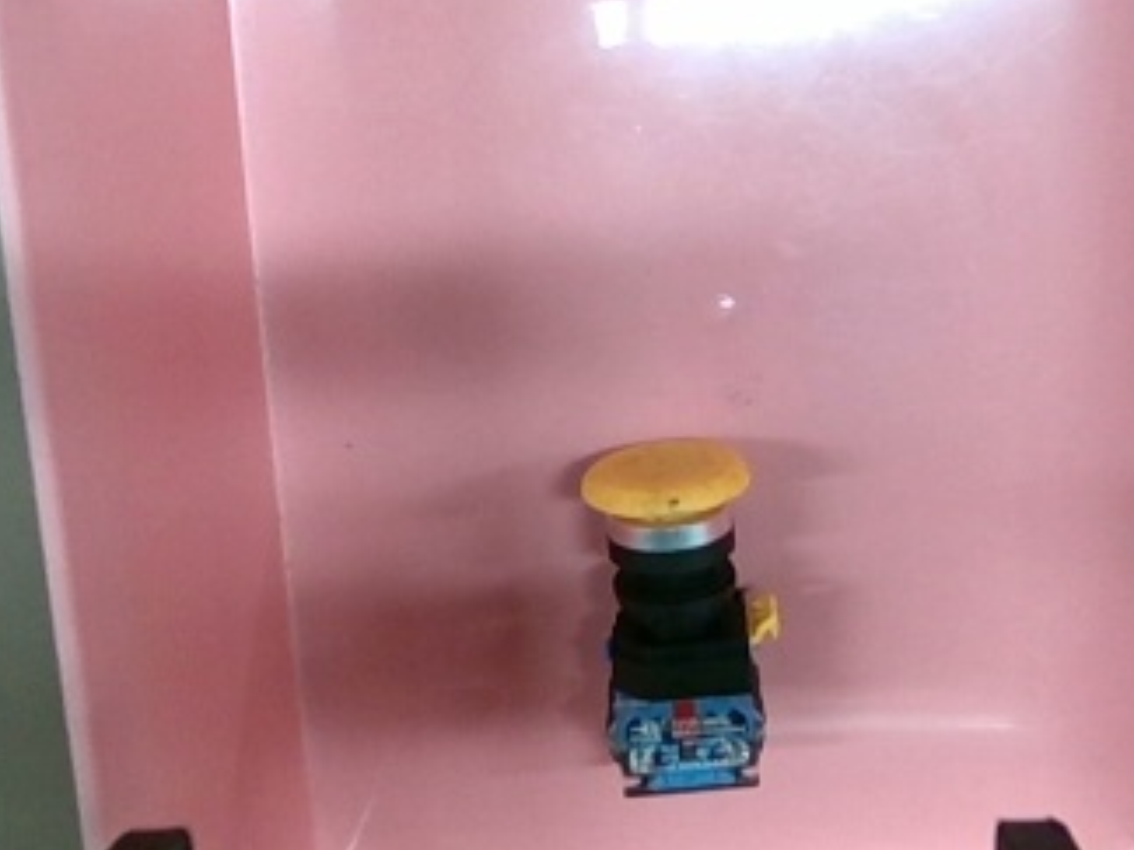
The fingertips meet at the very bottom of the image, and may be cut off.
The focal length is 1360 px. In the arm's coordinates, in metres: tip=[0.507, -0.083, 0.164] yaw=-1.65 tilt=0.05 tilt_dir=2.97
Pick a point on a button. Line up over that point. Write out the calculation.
Button: pixel (670, 624)
Going straight down, the gripper lands at: (633, 525)
Error right in the image ~ 0.008 m
Error up in the image ~ -0.025 m
Image right, in the arm's axes = (cos(yaw), sin(yaw)) = (cos(-1.65), sin(-1.65)) = (-0.079, -0.997)
Image up, in the arm's axes = (-sin(yaw), cos(yaw)) = (0.997, -0.079)
Move = error right * image right + error up * image up = 0.008 * (-0.079, -0.997) + (-0.025) * (0.997, -0.079) = (-0.026, -0.006) m
Target = tip + move = (0.507, -0.083) + (-0.026, -0.006) = (0.481, -0.089) m
Distance to move = sqrt((-0.026)**2 + (-0.006)**2) = 0.027 m
Lined up before moving (within 0.02 m)? 0.027 >= 0.02, so no
